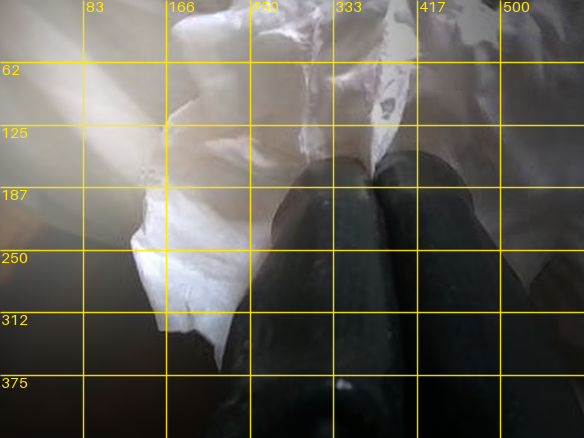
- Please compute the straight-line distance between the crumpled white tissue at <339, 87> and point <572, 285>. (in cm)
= 6.2
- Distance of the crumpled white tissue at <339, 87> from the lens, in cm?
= 10.2
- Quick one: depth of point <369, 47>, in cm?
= 9.9
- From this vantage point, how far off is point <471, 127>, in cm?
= 10.8
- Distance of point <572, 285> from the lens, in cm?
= 11.8
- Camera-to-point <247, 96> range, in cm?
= 10.6
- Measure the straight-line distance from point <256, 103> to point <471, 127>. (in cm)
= 4.0
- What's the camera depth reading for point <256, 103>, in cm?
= 10.6
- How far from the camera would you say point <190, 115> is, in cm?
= 11.0
